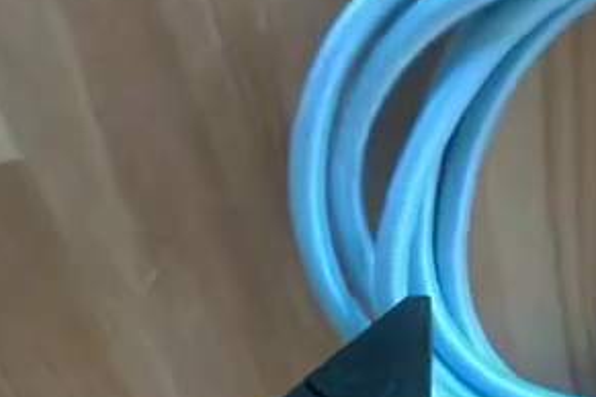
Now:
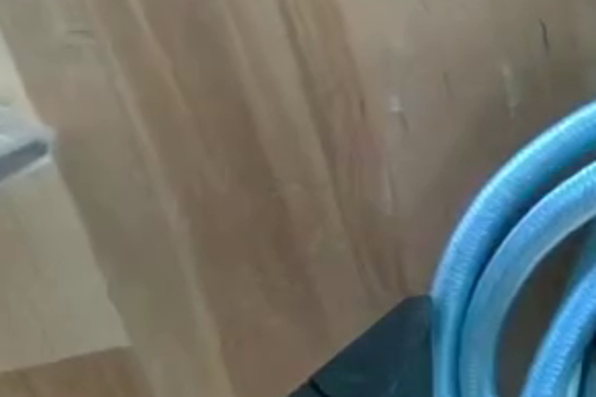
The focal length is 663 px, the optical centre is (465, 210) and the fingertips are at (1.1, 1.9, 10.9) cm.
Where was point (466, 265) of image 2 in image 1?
[335, 78]
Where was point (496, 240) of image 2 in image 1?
[364, 51]
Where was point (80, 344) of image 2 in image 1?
out of view
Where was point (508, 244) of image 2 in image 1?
[376, 57]
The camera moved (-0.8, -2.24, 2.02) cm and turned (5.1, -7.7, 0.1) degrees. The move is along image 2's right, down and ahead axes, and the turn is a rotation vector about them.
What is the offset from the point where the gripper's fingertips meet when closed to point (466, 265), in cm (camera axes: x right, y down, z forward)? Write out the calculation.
Same point in image 1: (335, 78)
Lens distortion: small
Corrected for the turn = (335, 78) rotated by (-5.1, 7.7, -0.1) degrees = (427, 140)
Disparity in y = 140 - 265 = -125 px
Pixels from centre = 140 - 210 = -70 px
Depth = (focal length × move down - pixels from centre × move ahead) / disparity = (663 × (-2.24) - (-70) × 2.02) / (-125) = (-1485.12 - (-141.4)) / (-125) = -1343.72 / (-125) = 10.7 cm
Right of the camera = (x - centre x) × depth / focal length = (466 - 465) × 10.7 / 663 = 0.0 cm
Down from the camera = (y - centre y) × depth / focal length = (265 - 210) × 10.7 / 663 = 0.9 cm
Offset = (right, down, depth) - fingertips = (0.0, 0.9, 10.7) - (1.1, 1.9, 10.9) = (-1.1, -1.0, -0.2) cm
Would the fingertips close on that exact spot? yes
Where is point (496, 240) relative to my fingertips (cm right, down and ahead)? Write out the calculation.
Same point in image 1: (364, 51)
Lens distortion: small
Corrected for the turn = (364, 51) rotated by (-5.1, 7.7, -0.1) degrees = (455, 114)
Disparity in y = 114 - 240 = -126 px
Pixels from centre = 114 - 210 = -96 px
Depth = (focal length × move down - pixels from centre × move ahead) / disparity = (663 × (-2.24) - (-96) × 2.02) / (-126) = (-1485.12 - (-193.92)) / (-126) = -1291.2 / (-126) = 10.2 cm
Right of the camera = (x - centre x) × depth / focal length = (496 - 465) × 10.2 / 663 = 0.5 cm
Down from the camera = (y - centre y) × depth / focal length = (240 - 210) × 10.2 / 663 = 0.5 cm
Offset = (right, down, depth) - fingertips = (0.5, 0.5, 10.2) - (1.1, 1.9, 10.9) = (-0.6, -1.4, -0.7) cm
Would the fingertips close on that exact spot? maybe
